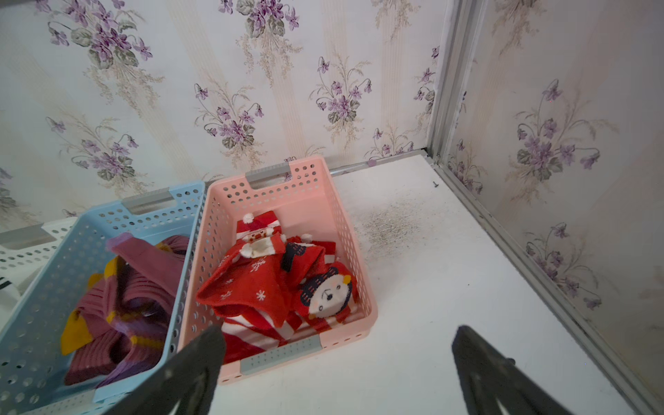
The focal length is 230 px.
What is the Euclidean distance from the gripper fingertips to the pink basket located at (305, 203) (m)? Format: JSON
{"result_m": 0.38}

